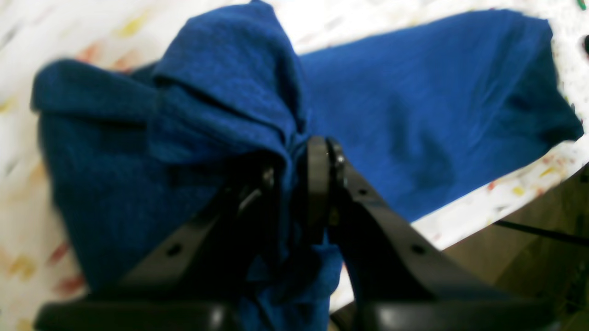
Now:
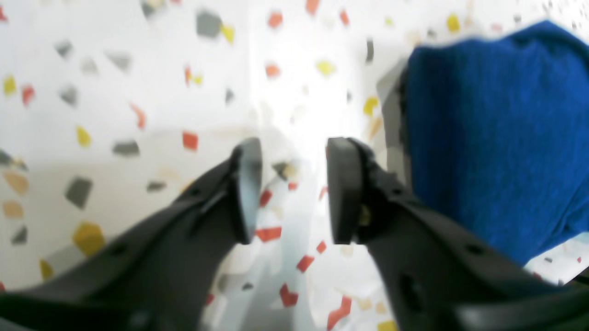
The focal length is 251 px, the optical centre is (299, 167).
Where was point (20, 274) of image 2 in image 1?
out of view
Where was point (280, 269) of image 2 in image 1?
hidden
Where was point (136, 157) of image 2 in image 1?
out of view
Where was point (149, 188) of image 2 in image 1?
out of view
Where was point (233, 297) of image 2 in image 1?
out of view
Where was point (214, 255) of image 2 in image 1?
on the gripper
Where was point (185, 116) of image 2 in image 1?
out of view
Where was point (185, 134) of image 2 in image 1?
out of view
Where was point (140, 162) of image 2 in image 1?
out of view
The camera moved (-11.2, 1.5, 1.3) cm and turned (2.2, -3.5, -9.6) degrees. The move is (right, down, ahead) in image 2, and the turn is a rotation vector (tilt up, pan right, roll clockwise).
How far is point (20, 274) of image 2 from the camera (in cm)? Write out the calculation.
Match in image 1: out of view, so can't triangulate
Estimated depth ≈ 10.0 cm
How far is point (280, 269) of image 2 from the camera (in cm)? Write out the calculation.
Match in image 1: hidden, so can't triangulate
Estimated depth ≈ 13.4 cm
